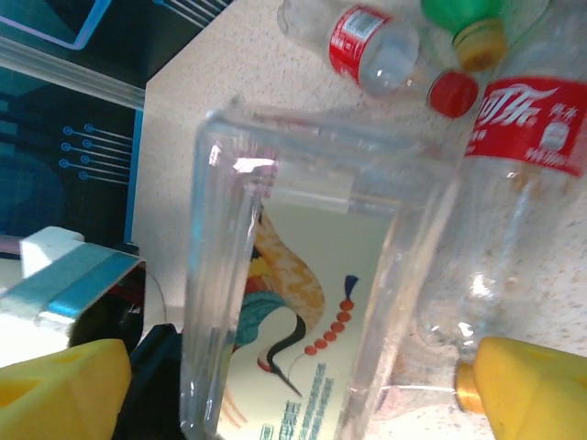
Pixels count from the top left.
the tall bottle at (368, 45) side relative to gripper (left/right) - right
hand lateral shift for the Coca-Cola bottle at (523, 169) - right 119 mm
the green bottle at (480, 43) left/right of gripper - right
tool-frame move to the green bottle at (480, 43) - right 117 mm / up 75 mm / forward 188 mm
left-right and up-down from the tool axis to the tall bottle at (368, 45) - right 54 mm / up 74 mm
